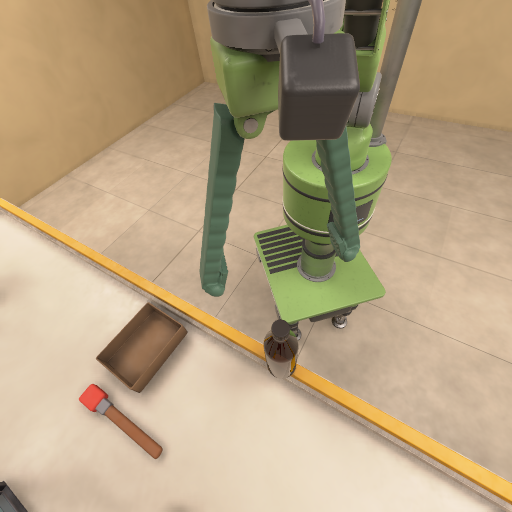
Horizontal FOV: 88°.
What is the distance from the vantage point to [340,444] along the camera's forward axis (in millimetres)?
617

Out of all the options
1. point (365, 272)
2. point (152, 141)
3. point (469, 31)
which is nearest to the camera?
point (365, 272)

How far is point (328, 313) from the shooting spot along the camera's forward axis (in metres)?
1.310

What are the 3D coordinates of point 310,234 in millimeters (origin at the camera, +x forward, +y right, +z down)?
(956, 196, -77)

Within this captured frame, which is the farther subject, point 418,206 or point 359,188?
point 418,206

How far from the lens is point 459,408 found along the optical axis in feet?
4.577

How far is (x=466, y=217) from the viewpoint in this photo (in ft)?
7.062

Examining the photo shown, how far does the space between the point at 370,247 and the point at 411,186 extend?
857mm

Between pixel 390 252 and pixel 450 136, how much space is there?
181.6 centimetres

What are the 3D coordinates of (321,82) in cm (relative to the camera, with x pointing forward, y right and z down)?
(7.9, 2.0, -5.2)

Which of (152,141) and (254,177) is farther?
(152,141)

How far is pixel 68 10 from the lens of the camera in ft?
8.165

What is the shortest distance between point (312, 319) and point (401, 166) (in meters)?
2.084

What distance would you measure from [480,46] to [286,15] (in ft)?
11.861

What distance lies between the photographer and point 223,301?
6.178ft

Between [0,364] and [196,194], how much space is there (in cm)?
203.8

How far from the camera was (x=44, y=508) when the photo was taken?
0.593 metres

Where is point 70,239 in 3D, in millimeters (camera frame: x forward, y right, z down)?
(1005, -700, -62)

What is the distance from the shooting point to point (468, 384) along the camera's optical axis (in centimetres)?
145.6

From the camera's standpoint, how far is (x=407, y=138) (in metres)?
2.868

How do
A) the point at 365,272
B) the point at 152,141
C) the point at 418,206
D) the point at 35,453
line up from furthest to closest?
the point at 152,141, the point at 418,206, the point at 365,272, the point at 35,453

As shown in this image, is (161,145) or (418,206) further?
(161,145)

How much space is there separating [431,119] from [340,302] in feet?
9.850
